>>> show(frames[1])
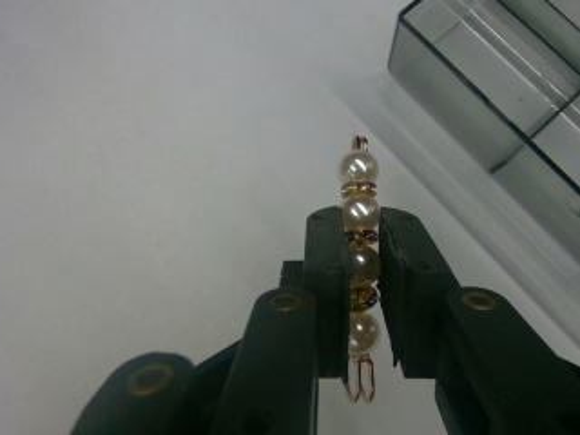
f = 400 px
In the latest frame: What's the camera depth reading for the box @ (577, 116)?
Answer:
6.3 in.
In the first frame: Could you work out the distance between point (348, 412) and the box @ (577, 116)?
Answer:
I'd say 6.2 in.
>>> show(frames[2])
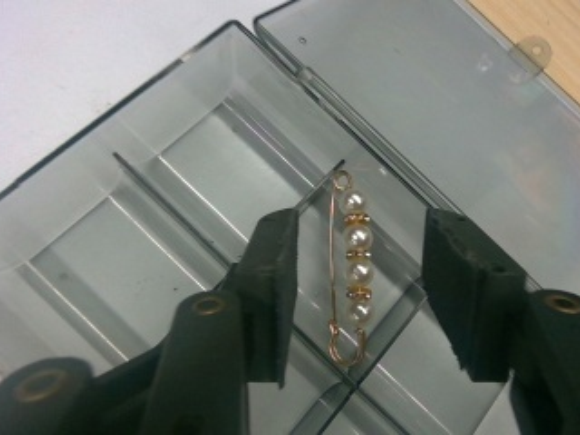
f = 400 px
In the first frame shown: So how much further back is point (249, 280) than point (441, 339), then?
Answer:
Point (249, 280) is farther by 3.9 in.
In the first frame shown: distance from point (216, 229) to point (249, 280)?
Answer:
~1.0 in
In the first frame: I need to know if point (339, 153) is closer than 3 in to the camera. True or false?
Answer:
False.
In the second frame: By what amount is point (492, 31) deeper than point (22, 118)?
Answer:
Around 1.3 in, I think.
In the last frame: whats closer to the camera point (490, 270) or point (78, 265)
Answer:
Point (490, 270), it seems.
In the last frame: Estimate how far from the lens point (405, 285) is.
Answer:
The camera is 6.6 in from point (405, 285).
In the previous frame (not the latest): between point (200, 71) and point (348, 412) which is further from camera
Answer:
Point (200, 71) is the farther one.
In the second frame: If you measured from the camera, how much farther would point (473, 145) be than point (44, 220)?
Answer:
Around 1.2 in deeper.
